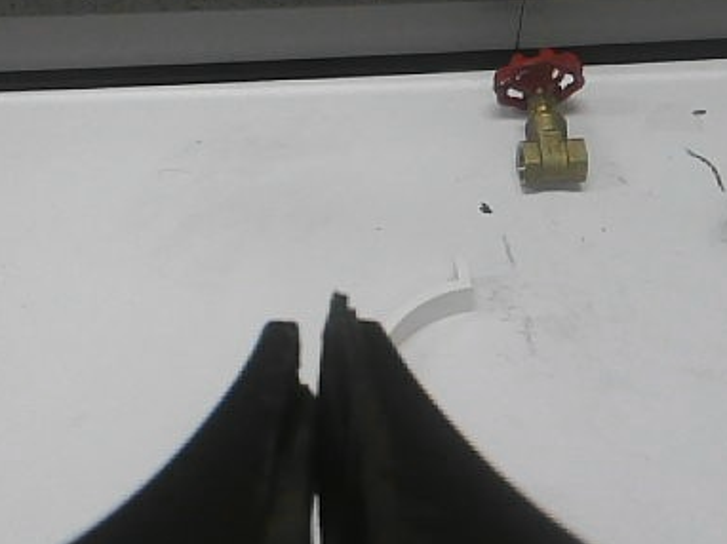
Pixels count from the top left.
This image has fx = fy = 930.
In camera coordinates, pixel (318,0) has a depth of 0.531 m.
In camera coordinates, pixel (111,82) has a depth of 0.576 m.
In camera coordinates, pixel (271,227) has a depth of 0.502 m.
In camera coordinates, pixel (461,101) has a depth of 0.556 m.
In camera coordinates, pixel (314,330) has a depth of 0.462 m.
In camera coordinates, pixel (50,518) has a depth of 0.408 m.
